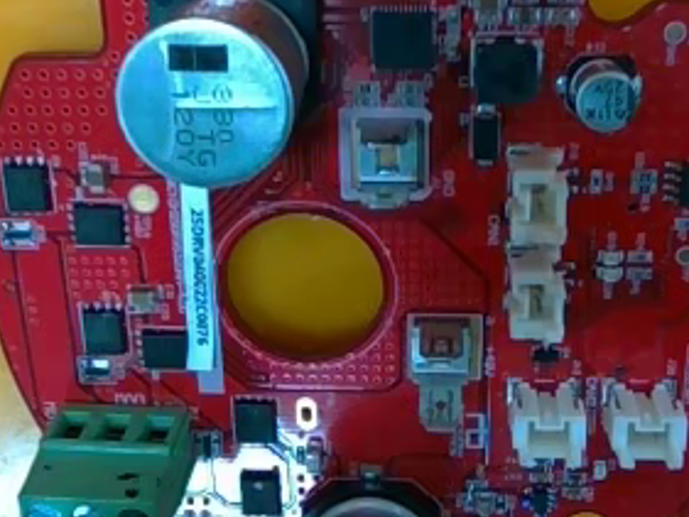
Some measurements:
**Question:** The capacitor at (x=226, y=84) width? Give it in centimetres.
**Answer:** 2.0cm

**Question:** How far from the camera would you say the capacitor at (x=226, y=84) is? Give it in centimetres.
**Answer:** 8.7cm

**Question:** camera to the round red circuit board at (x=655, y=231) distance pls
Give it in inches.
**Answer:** 4.2in

